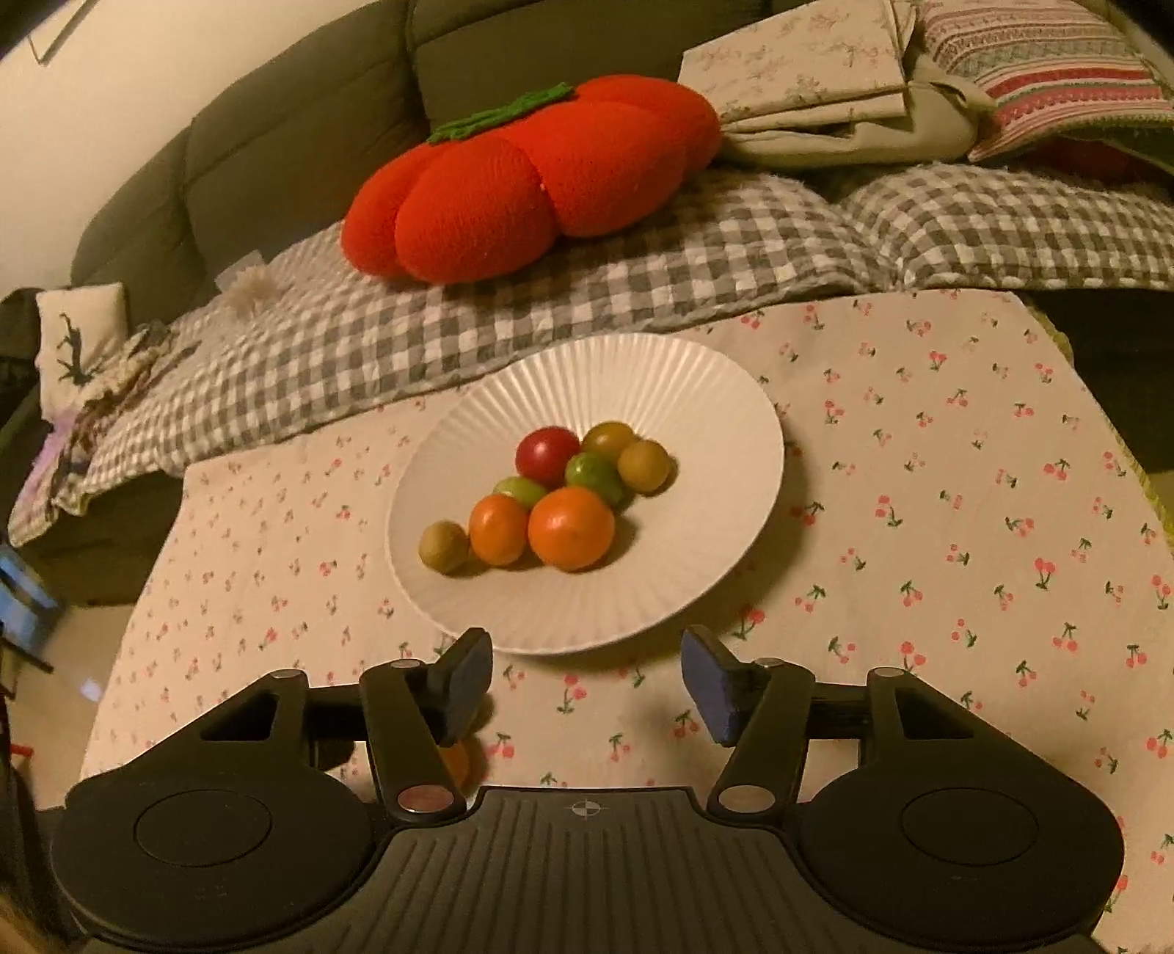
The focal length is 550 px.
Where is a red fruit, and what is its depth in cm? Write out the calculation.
Position in the image: (544, 452)
Opposite edges: (532, 479), (559, 427)
Apparent size = sqrt((559 - 532)^2 + (479 - 427)^2) = 59 px
Physical size: about 3.3 cm
Distance = focal length * physical size / apparent size = 550 * 3.3 / 59 = 30.8 cm
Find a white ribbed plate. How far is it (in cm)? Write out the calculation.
Position in the image: (682, 395)
Opposite edges: (400, 585), (769, 401)
Apparent size = sqrt((769 - 400)^2 + (585 - 401)^2) = 412 px
Physical size: about 20.6 cm
Distance = focal length * physical size / apparent size = 550 * 20.6 / 412 = 27.5 cm
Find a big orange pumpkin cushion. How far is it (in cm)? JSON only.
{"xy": [478, 207], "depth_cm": 34.6}
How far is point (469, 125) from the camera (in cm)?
40.8
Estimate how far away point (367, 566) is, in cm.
32.5
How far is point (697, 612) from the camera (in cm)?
24.7
